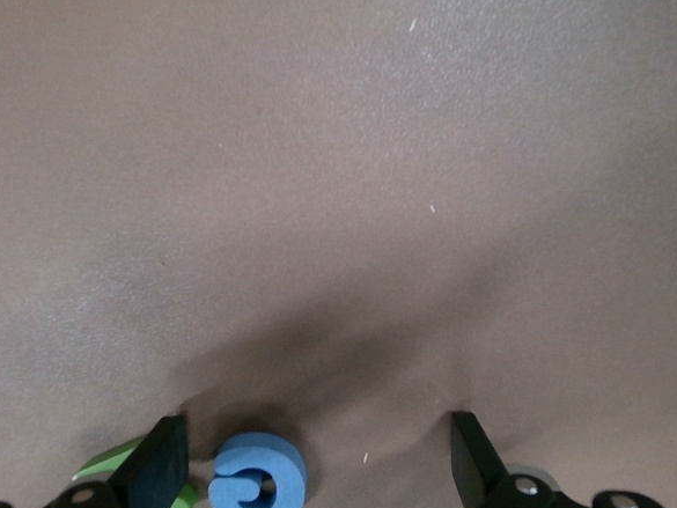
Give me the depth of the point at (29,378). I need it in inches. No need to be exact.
6
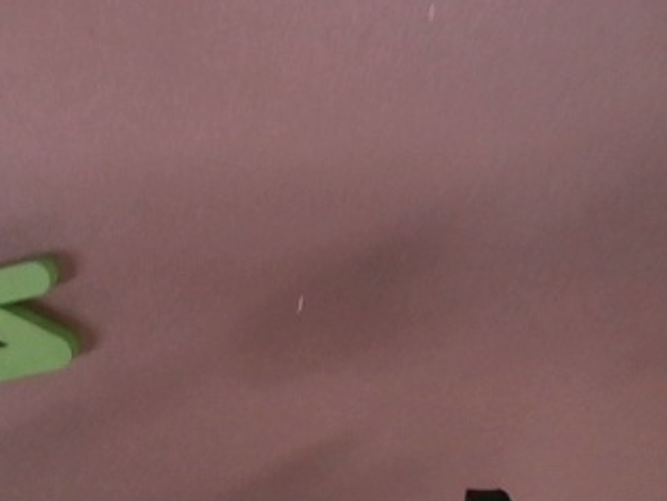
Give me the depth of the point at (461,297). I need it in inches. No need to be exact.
9
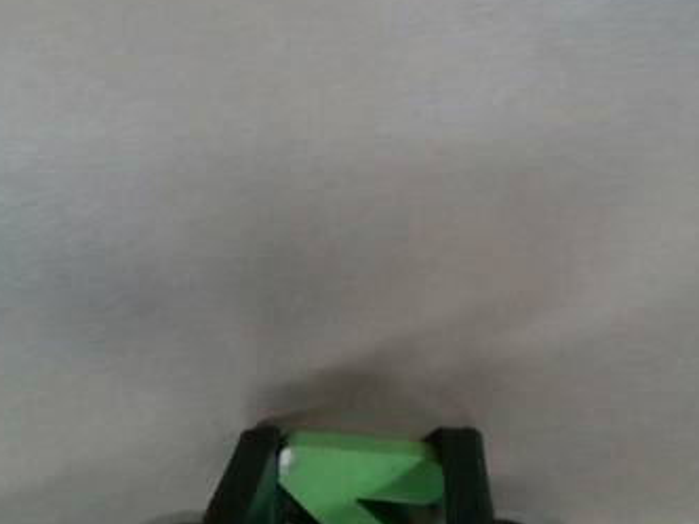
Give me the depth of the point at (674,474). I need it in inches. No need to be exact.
6
